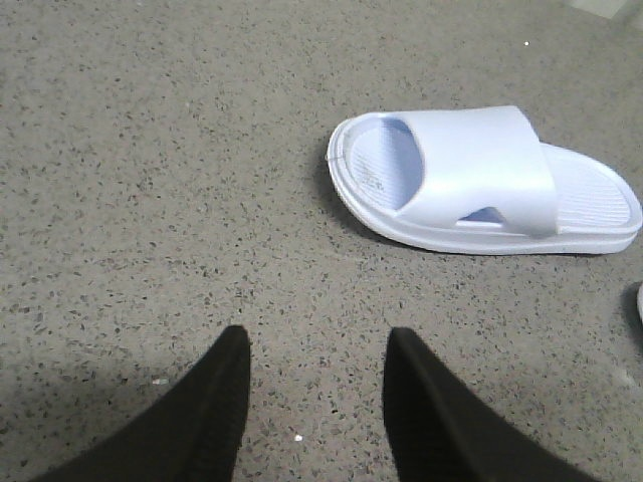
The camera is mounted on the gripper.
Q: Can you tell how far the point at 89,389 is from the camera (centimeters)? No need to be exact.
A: 20
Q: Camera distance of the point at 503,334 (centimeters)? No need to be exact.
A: 29
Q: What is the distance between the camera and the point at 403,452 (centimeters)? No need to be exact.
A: 10
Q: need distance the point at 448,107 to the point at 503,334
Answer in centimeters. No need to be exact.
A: 19
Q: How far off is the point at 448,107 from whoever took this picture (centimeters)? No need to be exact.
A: 39
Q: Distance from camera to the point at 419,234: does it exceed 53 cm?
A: no
